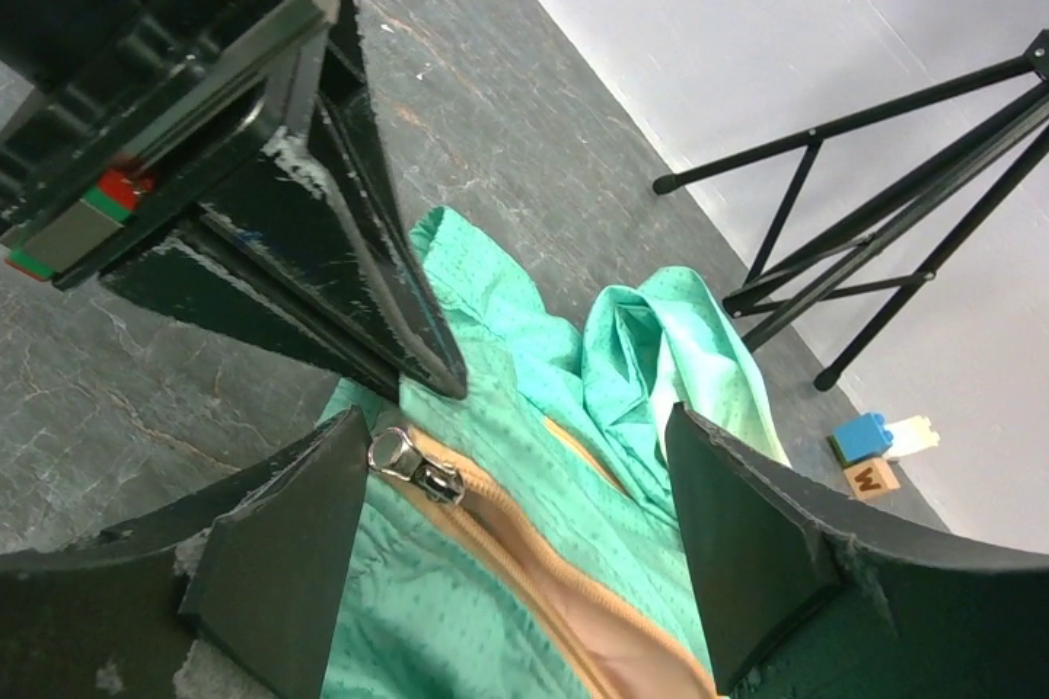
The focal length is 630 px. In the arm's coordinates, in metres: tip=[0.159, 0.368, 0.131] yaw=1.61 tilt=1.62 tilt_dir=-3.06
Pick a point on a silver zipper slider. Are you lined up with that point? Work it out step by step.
Silver zipper slider: pixel (397, 459)
Going straight down, the gripper lands at: (472, 457)
Gap right in the image ~ -0.020 m
Gap up in the image ~ -0.008 m
Image right, in the arm's axes = (cos(yaw), sin(yaw)) = (cos(1.61), sin(1.61)) = (-0.039, 0.999)
Image up, in the arm's axes = (-sin(yaw), cos(yaw)) = (-0.999, -0.039)
Move = gap right * image right + gap up * image up = -0.020 * (-0.039, 0.999) + (-0.008) * (-0.999, -0.039) = (0.009, -0.020) m
Goal = tip + move = (0.159, 0.368) + (0.009, -0.020) = (0.168, 0.348) m
Distance to move = sqrt(0.009**2 + (-0.020)**2) = 0.022 m
Lined up (within 0.02 m)? 0.022 >= 0.02, so no
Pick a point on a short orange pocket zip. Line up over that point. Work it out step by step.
Short orange pocket zip: pixel (474, 513)
Going straight down, the gripper lands at: (472, 457)
Gap right in the image ~ 0.005 m
Gap up in the image ~ -0.011 m
Image right, in the arm's axes = (cos(yaw), sin(yaw)) = (cos(1.61), sin(1.61)) = (-0.039, 0.999)
Image up, in the arm's axes = (-sin(yaw), cos(yaw)) = (-0.999, -0.039)
Move = gap right * image right + gap up * image up = 0.005 * (-0.039, 0.999) + (-0.011) * (-0.999, -0.039) = (0.011, 0.005) m
Goal = tip + move = (0.159, 0.368) + (0.011, 0.005) = (0.170, 0.373) m
Distance to move = sqrt(0.011**2 + 0.005**2) = 0.012 m
Lined up already (within 0.02 m)? 0.012 < 0.02, so yes
